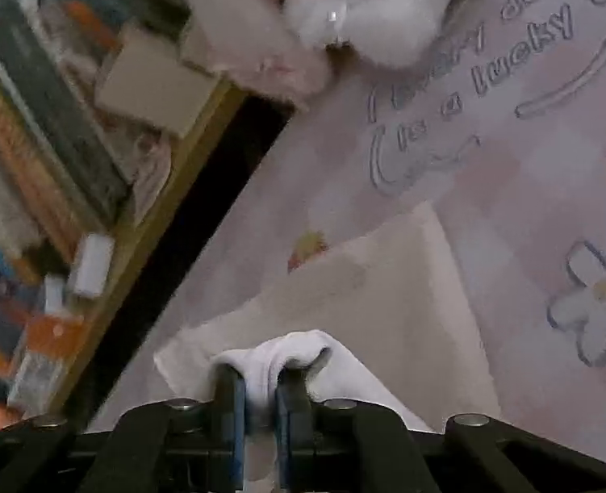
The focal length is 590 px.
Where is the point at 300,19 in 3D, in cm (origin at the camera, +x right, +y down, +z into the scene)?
(0.0, -10.9, 27.7)

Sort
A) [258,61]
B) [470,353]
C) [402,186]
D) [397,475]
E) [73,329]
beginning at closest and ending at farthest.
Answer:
[397,475] < [470,353] < [402,186] < [258,61] < [73,329]

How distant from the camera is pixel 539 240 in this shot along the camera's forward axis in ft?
0.688

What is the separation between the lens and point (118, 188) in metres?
0.488

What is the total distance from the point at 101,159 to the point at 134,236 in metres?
0.069

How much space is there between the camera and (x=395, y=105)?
0.983 feet

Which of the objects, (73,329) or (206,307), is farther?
(73,329)

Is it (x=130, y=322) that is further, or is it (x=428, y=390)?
(x=130, y=322)

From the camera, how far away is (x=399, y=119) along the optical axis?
0.968 feet

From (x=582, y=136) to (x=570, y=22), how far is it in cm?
5.3

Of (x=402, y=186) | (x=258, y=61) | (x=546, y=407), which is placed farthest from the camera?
(x=258, y=61)

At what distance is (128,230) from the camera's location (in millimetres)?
478

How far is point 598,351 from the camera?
0.581 feet

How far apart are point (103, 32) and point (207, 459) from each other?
1.259 ft

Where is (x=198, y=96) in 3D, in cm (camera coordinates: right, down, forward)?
(-7.2, -10.4, 40.4)

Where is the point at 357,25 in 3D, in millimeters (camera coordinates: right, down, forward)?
(26, -99, 260)

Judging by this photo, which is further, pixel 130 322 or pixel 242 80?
pixel 130 322

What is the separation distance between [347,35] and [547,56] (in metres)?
0.092

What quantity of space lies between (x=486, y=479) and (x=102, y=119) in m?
0.437

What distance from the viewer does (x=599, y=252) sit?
18.7 centimetres

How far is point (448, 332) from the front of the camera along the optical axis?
22.7 cm

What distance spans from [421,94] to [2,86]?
1.034 ft

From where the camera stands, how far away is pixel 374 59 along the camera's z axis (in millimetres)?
279
